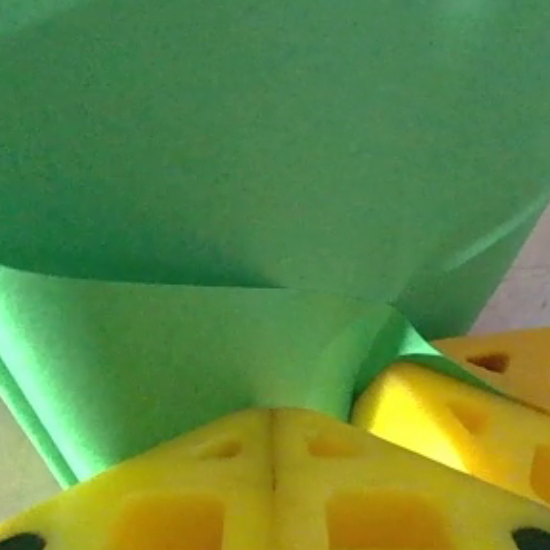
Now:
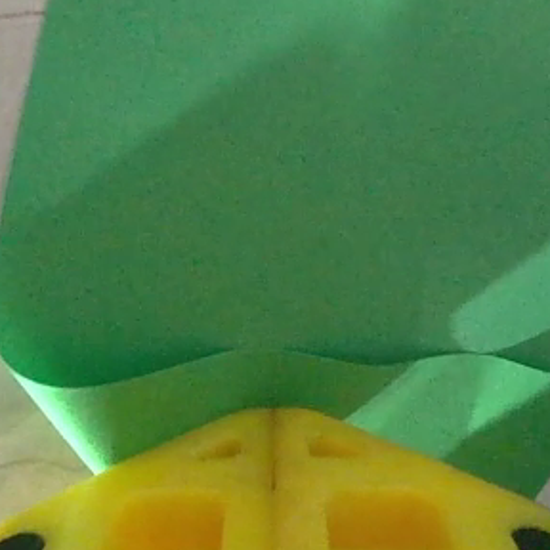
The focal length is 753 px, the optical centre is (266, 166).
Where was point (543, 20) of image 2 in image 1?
out of view
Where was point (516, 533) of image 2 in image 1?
on the gripper
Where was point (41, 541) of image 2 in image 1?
on the gripper
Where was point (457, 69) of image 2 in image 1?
out of view
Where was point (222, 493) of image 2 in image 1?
on the gripper
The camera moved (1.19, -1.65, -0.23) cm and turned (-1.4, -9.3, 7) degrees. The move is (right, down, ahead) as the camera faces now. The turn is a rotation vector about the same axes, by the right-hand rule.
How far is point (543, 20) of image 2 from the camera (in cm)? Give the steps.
Same point in image 1: out of view, so can't triangulate
Depth ≈ 9.3 cm
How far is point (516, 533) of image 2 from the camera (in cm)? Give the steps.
Same point in image 1: it moves with the camera, so can't triangulate
Depth ≈ 6.2 cm
